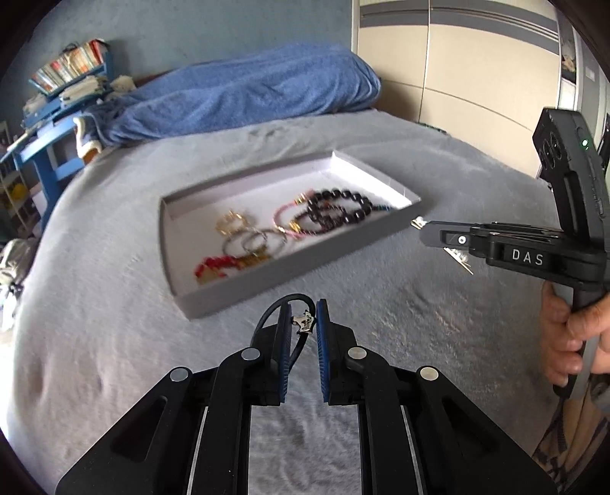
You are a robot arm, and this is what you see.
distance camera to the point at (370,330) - 17.5 centimeters
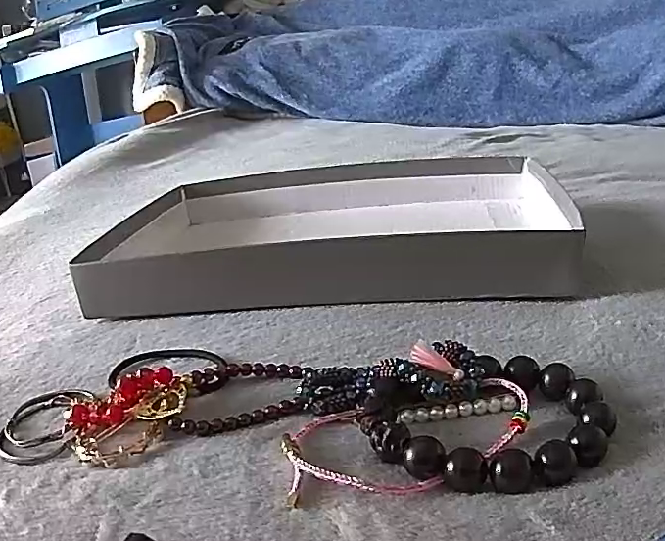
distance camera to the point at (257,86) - 116.0 centimeters
